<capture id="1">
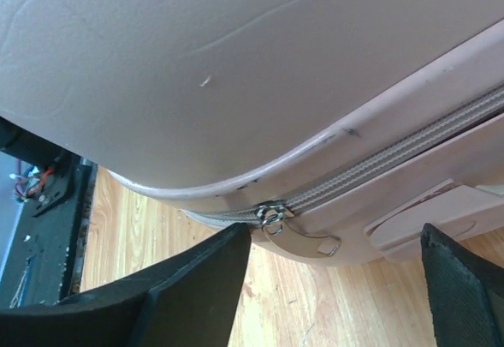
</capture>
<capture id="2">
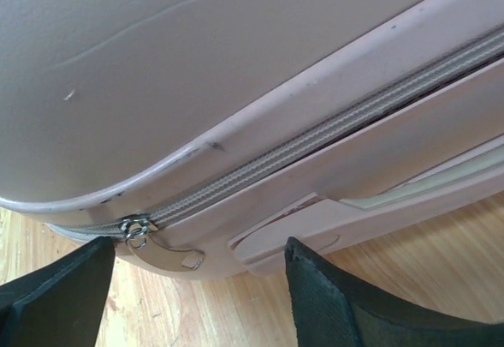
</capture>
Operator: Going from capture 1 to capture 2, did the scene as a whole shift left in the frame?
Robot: yes
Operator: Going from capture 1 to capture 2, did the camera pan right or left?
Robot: right
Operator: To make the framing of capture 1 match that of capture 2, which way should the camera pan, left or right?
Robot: right
